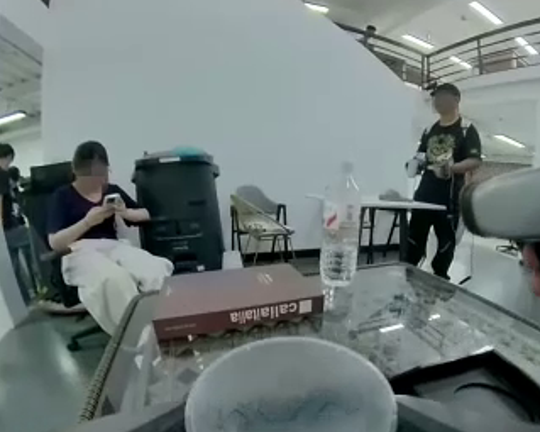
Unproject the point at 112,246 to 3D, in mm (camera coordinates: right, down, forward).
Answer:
(-788, 123, 1176)

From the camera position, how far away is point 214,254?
180.6cm

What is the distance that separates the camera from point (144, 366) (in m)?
0.245

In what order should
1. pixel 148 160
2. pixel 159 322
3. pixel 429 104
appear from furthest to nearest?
pixel 429 104
pixel 148 160
pixel 159 322

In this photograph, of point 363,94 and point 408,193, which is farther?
point 408,193

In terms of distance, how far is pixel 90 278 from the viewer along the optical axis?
0.894m

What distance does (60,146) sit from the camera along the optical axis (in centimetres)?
203.5

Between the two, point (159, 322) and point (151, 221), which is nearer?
point (159, 322)

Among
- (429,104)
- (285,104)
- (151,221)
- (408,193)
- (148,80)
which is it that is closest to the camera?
(151,221)

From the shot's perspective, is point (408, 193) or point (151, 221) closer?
point (151, 221)

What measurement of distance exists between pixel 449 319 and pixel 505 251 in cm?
430.0

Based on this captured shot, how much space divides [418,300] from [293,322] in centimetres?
22.7

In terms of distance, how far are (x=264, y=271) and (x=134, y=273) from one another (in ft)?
2.651

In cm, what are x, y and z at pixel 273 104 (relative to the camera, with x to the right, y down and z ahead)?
(2.8, -110.7, 253.3)

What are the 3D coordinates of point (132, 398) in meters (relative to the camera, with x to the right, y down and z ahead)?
(-0.140, 0.172, 0.193)

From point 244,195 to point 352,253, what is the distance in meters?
2.139

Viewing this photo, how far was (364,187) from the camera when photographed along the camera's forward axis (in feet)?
9.656

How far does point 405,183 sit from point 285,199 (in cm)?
166.4

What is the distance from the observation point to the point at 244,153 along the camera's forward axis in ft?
8.220

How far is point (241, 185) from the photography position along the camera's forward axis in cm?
252.5

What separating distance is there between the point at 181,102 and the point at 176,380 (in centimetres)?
250.6

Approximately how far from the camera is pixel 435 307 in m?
0.352

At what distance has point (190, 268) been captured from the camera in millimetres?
1742
